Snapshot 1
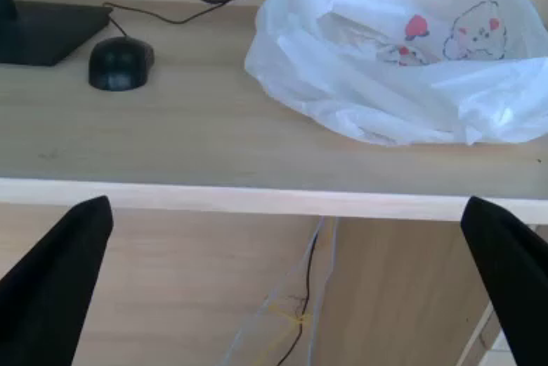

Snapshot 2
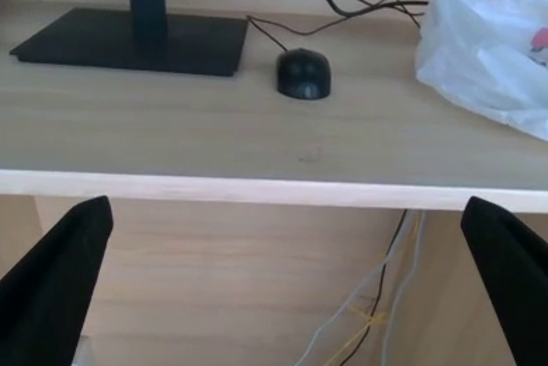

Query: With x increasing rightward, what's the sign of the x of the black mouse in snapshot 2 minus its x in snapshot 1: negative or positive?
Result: positive
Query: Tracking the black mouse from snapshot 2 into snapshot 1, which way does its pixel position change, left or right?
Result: left
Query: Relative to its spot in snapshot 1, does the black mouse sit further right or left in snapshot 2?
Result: right
